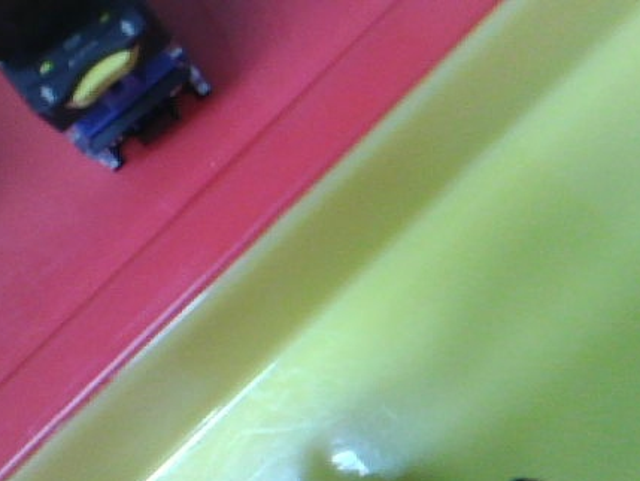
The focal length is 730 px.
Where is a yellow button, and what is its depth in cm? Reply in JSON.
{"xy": [115, 66], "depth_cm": 13.5}
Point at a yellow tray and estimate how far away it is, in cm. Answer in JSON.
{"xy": [570, 275], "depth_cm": 16.3}
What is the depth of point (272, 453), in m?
0.165
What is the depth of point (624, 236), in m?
0.162
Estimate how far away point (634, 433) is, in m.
0.159
